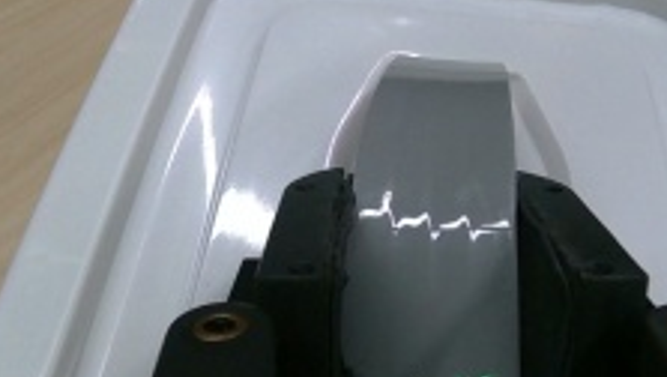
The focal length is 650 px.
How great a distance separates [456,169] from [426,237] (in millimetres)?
19

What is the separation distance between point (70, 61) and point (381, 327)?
11.92 inches

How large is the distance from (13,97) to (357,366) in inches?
11.76

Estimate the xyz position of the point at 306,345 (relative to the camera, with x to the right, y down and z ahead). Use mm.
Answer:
(-3, 19, 79)

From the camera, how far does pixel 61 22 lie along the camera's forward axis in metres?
0.359

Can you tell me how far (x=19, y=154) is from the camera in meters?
0.311

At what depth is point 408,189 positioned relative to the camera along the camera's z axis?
106 millimetres

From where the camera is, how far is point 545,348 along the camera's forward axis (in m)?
0.083

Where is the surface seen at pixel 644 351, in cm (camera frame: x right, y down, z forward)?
(3.4, 1.8, 6.9)

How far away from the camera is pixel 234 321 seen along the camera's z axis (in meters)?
0.074

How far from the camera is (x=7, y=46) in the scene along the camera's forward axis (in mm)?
349

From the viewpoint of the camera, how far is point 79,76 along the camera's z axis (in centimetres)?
33.7

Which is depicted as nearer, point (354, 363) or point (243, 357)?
point (243, 357)

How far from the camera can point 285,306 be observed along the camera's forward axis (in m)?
0.077

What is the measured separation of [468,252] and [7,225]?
0.253 m

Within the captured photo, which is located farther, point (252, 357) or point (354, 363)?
point (354, 363)

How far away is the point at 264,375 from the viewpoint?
64 millimetres

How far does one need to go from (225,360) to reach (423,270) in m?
0.036

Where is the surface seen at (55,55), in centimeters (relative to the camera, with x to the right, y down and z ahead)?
(-14.4, -6.9, 34.5)
